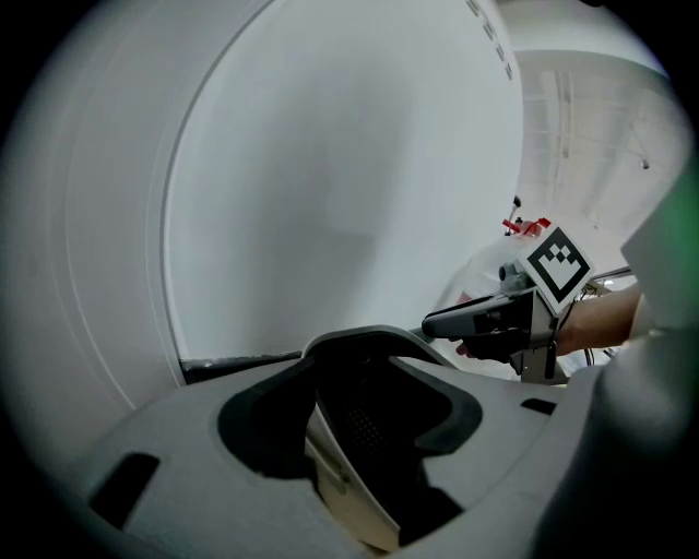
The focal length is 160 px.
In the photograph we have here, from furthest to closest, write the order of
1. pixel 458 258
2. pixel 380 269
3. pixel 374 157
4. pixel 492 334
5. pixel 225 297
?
pixel 458 258
pixel 380 269
pixel 374 157
pixel 225 297
pixel 492 334

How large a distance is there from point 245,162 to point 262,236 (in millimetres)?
80

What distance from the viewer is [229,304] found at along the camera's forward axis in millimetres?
175

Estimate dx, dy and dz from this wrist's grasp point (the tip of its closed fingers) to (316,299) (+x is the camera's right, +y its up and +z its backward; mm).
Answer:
(-57, 21, -129)

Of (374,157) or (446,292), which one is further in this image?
(446,292)

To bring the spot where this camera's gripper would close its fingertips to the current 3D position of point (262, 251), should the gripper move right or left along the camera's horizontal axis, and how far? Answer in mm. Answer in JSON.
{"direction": "left", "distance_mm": 107}

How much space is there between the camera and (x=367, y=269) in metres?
0.27

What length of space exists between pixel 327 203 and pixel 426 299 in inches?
13.59

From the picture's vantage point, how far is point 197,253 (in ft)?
0.45

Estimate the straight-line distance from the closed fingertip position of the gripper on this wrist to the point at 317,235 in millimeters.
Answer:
149

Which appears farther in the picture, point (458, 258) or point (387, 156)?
point (458, 258)

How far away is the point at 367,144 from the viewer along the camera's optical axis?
0.18 meters

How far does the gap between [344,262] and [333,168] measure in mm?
126

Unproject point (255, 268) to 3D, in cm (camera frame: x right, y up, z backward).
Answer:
(-11.0, 1.2, -17.7)

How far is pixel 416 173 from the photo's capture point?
0.24 metres

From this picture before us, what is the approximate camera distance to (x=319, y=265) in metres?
0.22

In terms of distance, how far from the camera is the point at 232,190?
13.2 cm

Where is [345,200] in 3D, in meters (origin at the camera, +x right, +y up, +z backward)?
(-0.005, 0.100, -0.200)

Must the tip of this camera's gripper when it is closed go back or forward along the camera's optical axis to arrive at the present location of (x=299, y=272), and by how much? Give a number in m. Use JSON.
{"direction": "forward", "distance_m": 0.099}

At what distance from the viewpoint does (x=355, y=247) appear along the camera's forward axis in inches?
9.38

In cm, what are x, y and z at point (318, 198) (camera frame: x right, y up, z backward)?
(-3.7, 9.5, -18.2)

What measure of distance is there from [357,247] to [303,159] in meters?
0.14

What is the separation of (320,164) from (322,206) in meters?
0.05

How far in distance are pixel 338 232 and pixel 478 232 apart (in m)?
0.47

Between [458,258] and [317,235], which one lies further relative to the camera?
[458,258]

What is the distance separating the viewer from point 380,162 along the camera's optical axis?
7.87 inches

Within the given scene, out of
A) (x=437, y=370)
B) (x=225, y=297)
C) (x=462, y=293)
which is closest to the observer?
(x=437, y=370)
